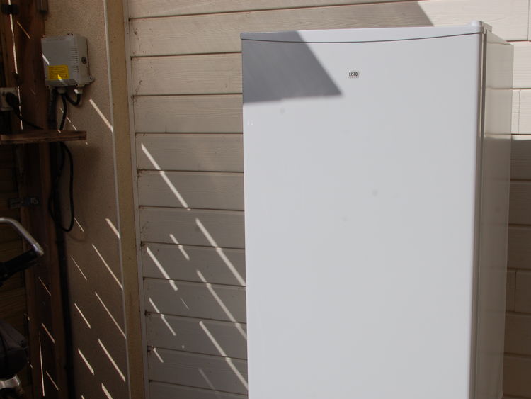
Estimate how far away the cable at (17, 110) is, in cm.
269.7
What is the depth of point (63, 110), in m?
2.723
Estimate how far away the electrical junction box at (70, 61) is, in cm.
269.3
